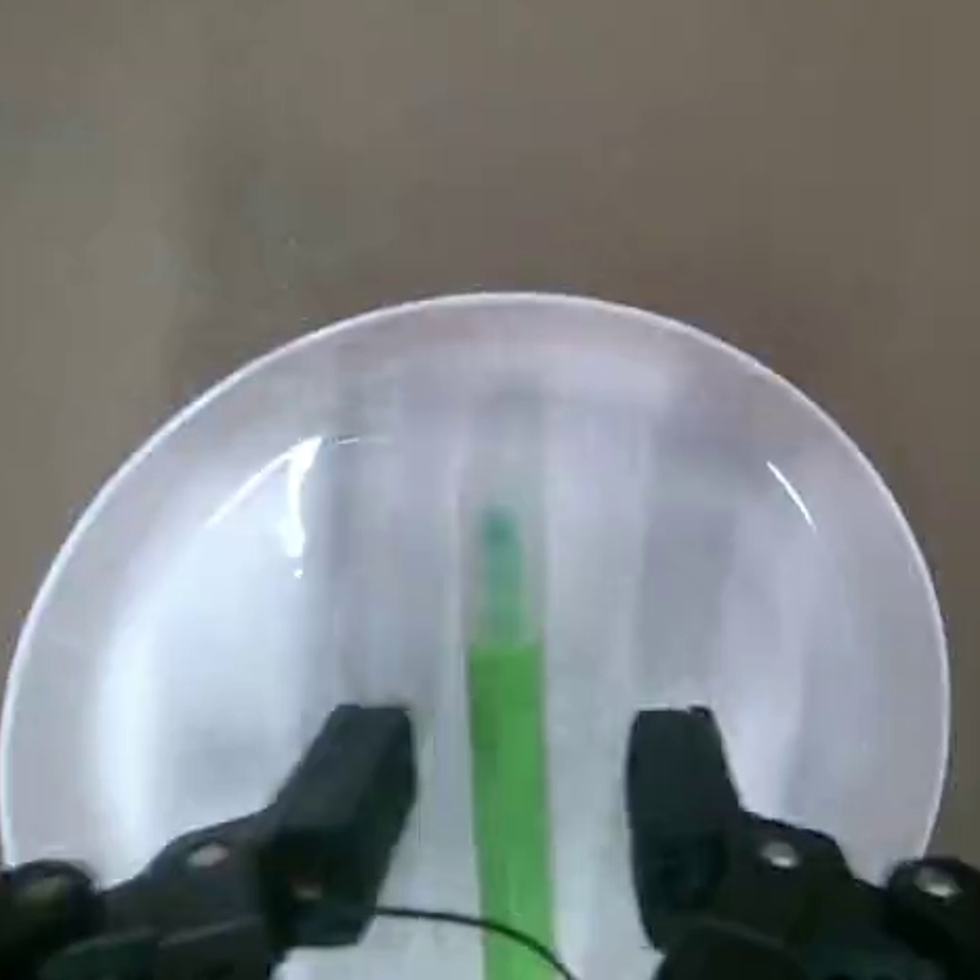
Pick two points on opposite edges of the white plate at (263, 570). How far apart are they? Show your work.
Real span ≈ 17.8 cm
Edge pixels: (72, 535), (947, 709)
Span in the image = √((947 - 72)² + (709 - 535)²) = 892 px
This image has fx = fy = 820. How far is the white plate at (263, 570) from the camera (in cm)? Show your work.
Distance = focal length × real span / span in the image = 820 × 17.8 / 892 = 16.4 cm
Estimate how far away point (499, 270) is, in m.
0.166
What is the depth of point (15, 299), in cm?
15.2
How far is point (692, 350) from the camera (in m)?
0.158
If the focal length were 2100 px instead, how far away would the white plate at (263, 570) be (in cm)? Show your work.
Distance = focal length × real span / span in the image = 2100 × 17.8 / 892 = 41.9 cm
